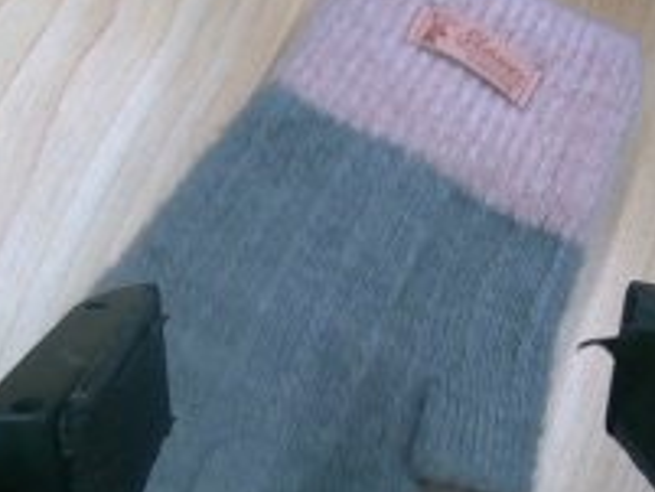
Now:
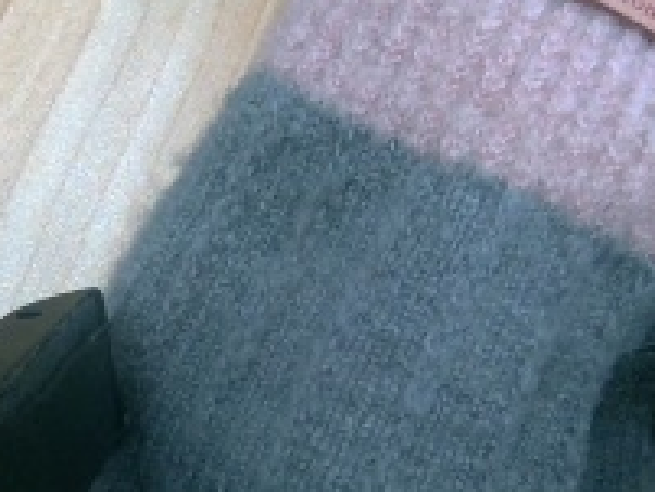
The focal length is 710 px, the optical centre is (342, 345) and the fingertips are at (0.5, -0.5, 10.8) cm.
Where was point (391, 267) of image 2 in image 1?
[340, 192]
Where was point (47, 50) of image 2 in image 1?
[133, 53]
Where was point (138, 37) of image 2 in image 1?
[192, 52]
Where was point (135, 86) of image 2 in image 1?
[188, 81]
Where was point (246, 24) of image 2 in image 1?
[259, 55]
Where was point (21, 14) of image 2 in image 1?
[118, 29]
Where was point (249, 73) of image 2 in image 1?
[264, 83]
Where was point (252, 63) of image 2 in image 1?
[266, 77]
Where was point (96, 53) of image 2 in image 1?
[164, 59]
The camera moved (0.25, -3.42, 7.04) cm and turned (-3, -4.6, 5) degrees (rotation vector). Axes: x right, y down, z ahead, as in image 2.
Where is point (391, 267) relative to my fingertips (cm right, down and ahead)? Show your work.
Match in image 1: (340, 192)
Lens distortion: small
Corrected for the turn = (340, 192) rotated by (3, 4.6, -5) degrees = (382, 151)
Parallax in y = 151 − 267 = -116 px
Pixels from centre = 151 − 345 = -194 px
Depth = (focal length × move down − pixels from centre × move ahead) / parallax = (710 × (-3.42) − (-194) × 7.04) / (-116) = (-2428.2 − (-1365.76)) / (-116) = -1062.44 / (-116) = 9.2 cm
Right of the camera = (x − centre x) × depth / focal length = (391 − 342) × 9.2 / 710 = 0.6 cm
Down from the camera = (y − centre y) × depth / focal length = (267 − 345) × 9.2 / 710 = -1.0 cm
From the fingertips = (right, down, depth) − fingertips = (0.6, -1.0, 9.2) − (0.5, -0.5, 10.8) = (0.1, -0.5, -1.6) cm
Between the fingers? maybe
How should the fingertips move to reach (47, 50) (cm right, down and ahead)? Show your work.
Match in image 1: (133, 53)
Lens distortion: small
Corrected for the turn = (133, 53) rotated by (3, 4.6, -5) degrees = (164, 33)
Parallax in x = 164 − 47 = 117 px
Pixels from centre = 164 − 342 = -178 px
Depth = (focal length × move right − pixels from centre × move ahead) / parallax = (710 × 0.25 − (-178) × 7.04) / 117 = (177.5 − (-1253.12)) / 117 = 1430.62 / 117 = 12.2 cm
Right of the camera = (x − centre x) × depth / focal length = (47 − 342) × 12.2 / 710 = -5.1 cm
Down from the camera = (y − centre y) × depth / focal length = (50 − 345) × 12.2 / 710 = -5.1 cm
From the fingertips = (right, down, depth) − fingertips = (-5.1, -5.1, 12.2) − (0.5, -0.5, 10.8) = (-5.6, -4.6, 1.4) cm
Between the fingers? no
